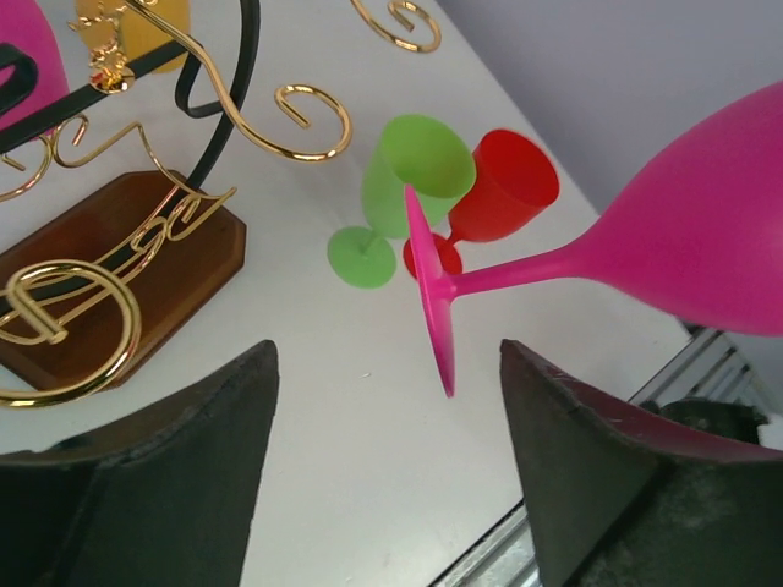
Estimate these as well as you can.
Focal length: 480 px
end effector lateral offset to the green cup located at 420,153: Right: 0.025 m
jaw tips to the green cup located at 420,153 forward along the gripper's pointing direction: 0.274 m
